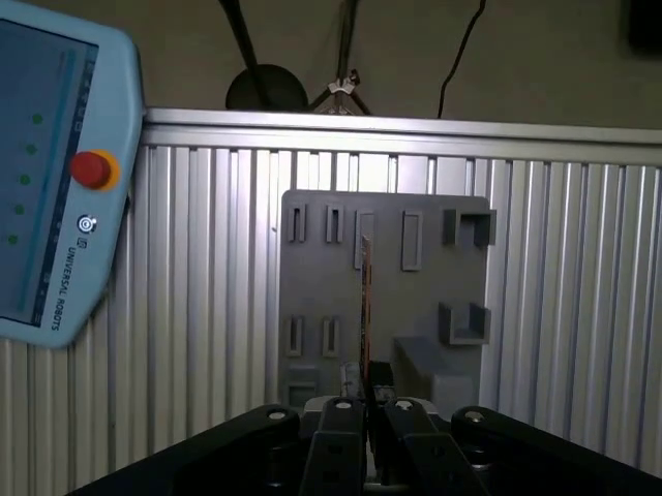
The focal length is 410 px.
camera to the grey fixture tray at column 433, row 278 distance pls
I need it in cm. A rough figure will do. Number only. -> 41
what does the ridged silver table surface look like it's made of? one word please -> metal
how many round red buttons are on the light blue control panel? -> there's just one red button.
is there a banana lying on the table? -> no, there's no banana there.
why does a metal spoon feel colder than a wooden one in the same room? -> metal conducts heat away from your hand faster than wood does.
